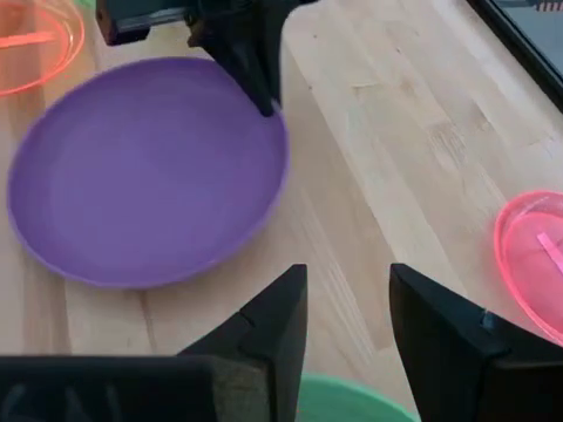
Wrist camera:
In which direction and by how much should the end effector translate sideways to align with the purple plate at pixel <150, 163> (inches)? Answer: left 5.3in
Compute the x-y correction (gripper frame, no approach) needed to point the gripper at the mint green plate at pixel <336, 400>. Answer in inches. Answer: right 0.2in and down 4.6in
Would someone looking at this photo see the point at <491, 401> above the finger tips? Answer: no
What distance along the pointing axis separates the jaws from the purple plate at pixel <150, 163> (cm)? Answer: 19.3cm
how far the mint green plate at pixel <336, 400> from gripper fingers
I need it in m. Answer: 0.134m
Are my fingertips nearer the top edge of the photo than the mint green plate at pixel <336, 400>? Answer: yes
